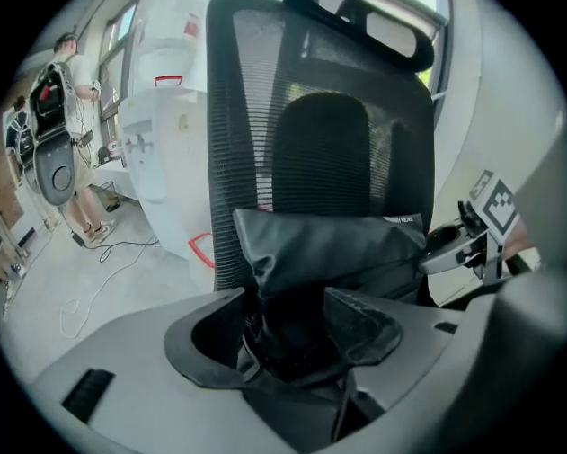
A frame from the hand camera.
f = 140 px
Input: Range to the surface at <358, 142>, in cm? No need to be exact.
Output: The distance between the lens and the surface at <358, 142> is 14 cm.
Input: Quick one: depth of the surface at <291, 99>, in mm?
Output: Looking through the camera, the surface at <291, 99> is about 107 mm away.
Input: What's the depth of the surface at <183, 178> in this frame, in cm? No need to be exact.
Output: In camera coordinates, the surface at <183, 178> has a depth of 45 cm.
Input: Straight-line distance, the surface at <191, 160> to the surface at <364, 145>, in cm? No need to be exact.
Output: The estimated distance from the surface at <364, 145> to the surface at <191, 160> is 59 cm.
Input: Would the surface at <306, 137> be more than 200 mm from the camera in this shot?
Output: no
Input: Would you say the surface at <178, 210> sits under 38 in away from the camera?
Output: yes
